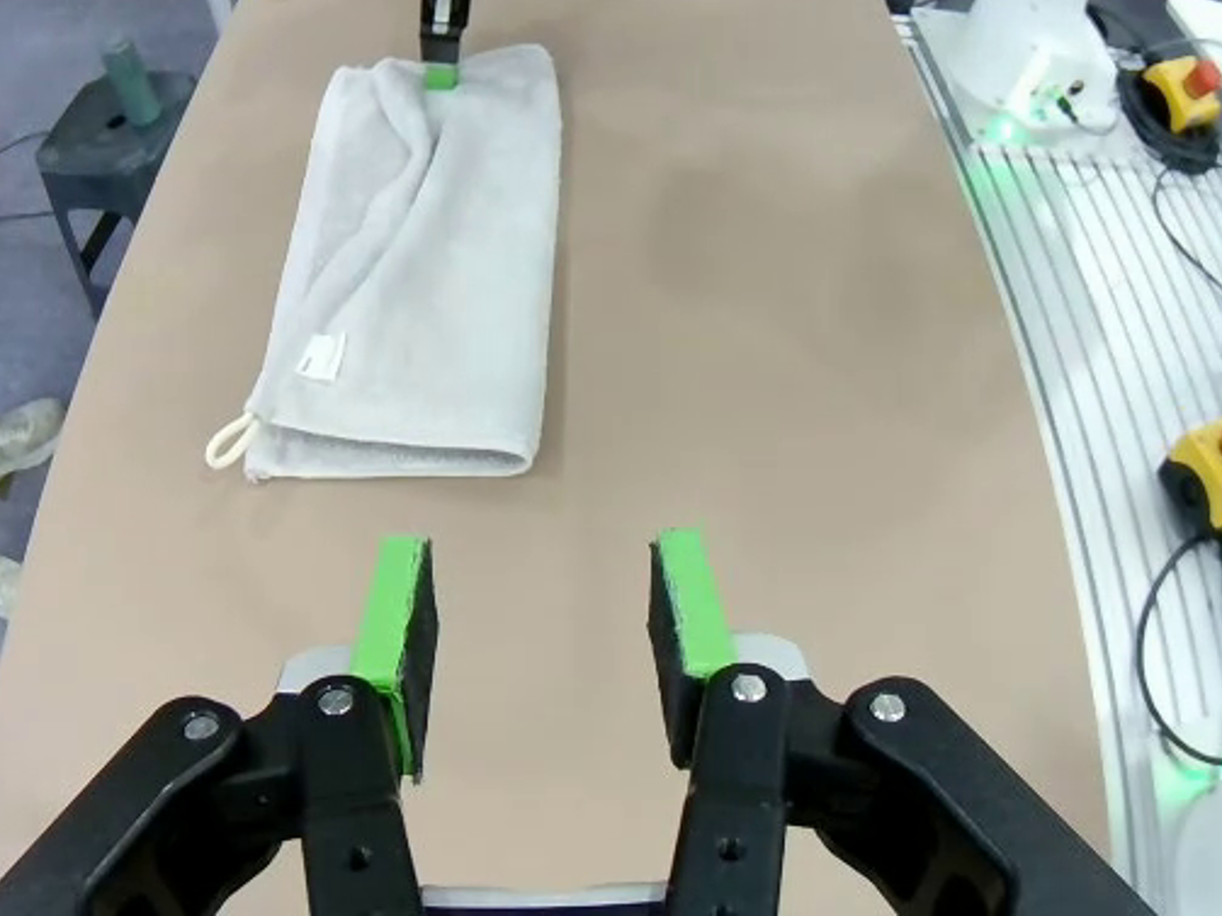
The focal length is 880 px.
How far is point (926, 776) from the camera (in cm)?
8.5
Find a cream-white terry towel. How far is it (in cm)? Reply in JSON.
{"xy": [406, 355], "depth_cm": 51.6}
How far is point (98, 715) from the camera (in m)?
0.392
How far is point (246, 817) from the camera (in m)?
0.093
